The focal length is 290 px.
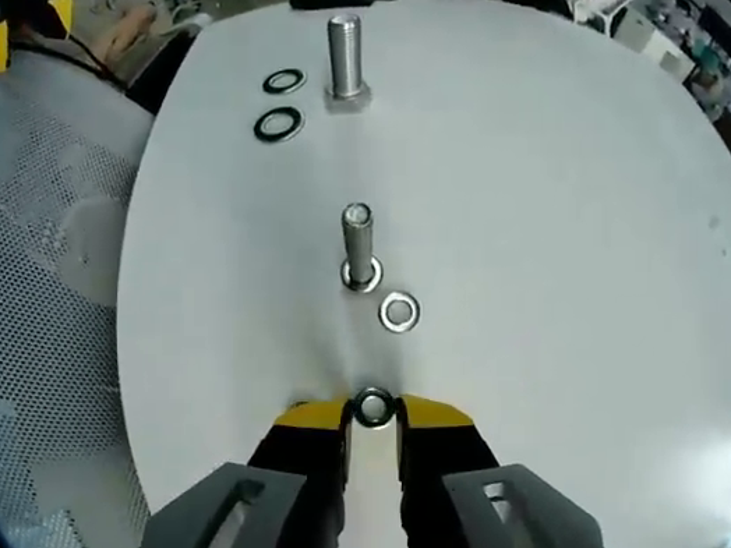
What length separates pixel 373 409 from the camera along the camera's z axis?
12.2cm

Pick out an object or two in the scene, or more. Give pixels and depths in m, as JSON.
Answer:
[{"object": "small threaded stud", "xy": [357, 244], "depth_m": 0.094}, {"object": "thicker stud", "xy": [343, 59], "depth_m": 0.142}, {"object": "white table", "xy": [564, 211], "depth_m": 0.155}, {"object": "small silver washer", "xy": [373, 406], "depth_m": 0.122}]

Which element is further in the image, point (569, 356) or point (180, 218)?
point (180, 218)

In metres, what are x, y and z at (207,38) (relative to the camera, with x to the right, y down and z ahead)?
(-0.204, -0.304, 0.248)

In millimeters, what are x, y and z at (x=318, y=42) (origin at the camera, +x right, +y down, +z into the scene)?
(-44, -223, 218)

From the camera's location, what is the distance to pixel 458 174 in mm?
162

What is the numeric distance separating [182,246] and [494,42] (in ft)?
1.157

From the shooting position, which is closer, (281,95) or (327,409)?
(327,409)

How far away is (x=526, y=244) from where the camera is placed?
14.8 centimetres

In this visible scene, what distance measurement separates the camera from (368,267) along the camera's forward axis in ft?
0.383

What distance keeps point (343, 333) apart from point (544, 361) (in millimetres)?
103

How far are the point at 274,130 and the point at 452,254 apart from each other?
0.139 meters

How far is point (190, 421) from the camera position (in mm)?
119

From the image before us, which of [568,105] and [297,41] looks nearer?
[568,105]

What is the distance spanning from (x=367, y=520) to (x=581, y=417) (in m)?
0.123

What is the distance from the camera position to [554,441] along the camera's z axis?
11.3cm

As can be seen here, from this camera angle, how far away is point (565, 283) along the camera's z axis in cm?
14.0

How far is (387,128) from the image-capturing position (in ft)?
0.571
